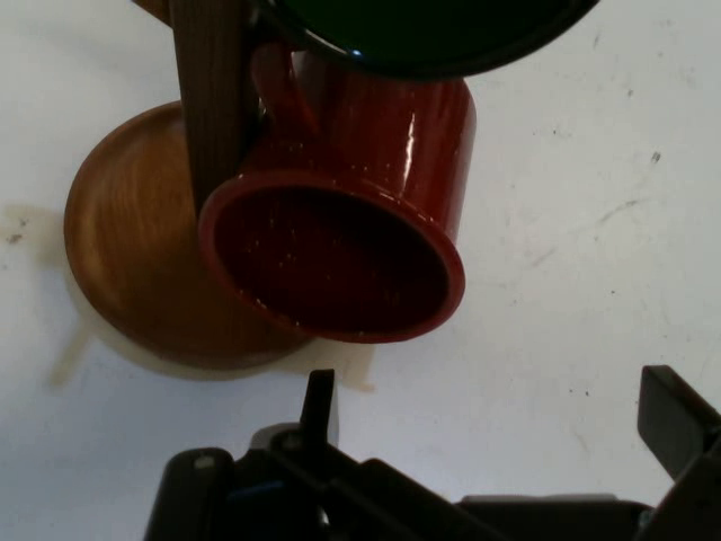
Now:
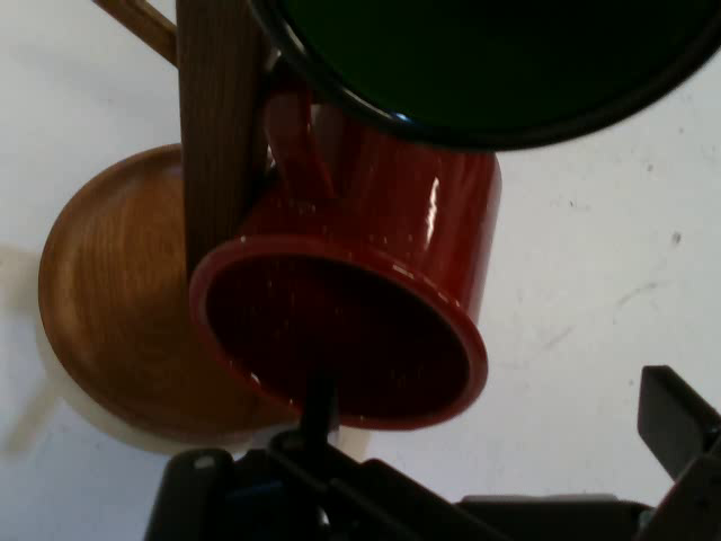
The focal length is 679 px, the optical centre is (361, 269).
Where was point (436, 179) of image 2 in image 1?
[413, 113]
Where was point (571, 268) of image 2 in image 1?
[555, 193]
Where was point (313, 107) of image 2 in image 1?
[295, 54]
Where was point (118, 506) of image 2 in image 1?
[154, 426]
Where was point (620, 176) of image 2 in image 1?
[600, 102]
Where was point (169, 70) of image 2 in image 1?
[165, 31]
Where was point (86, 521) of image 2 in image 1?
[127, 440]
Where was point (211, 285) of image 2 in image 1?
[217, 223]
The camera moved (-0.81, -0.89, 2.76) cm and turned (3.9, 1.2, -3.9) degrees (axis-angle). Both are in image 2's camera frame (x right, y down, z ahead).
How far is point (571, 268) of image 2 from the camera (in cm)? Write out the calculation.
Match in image 1: (555, 193)
Lens distortion: small
With the camera's turn undone = (555, 193) rotated by (-3.9, -1.2, 3.9) degrees = (542, 253)
Parallax in x = 542 - 571 = -29 px
Pixels from centre = 542 - 361 = 181 px
Depth = (focal length × move right - pixels from centre × move ahead) / parallax = (679 × (-0.81) - 181 × 2.76) / (-29) = (-549.99 - 499.56) / (-29) = -1049.55 / (-29) = 36.2 cm
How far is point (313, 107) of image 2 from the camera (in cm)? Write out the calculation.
Match in image 1: (295, 54)
Lens distortion: small
With the camera's turn undone = (295, 54) rotated by (-3.9, -1.2, 3.9) degrees = (295, 99)
Parallax in x = 295 - 313 = -18 px
Pixels from centre = 295 - 361 = -66 px
Depth = (focal length × move right - pixels from centre × move ahead) / parallax = (679 × (-0.81) - (-66) × 2.76) / (-18) = (-549.99 - (-182.16)) / (-18) = -367.83 / (-18) = 20.4 cm
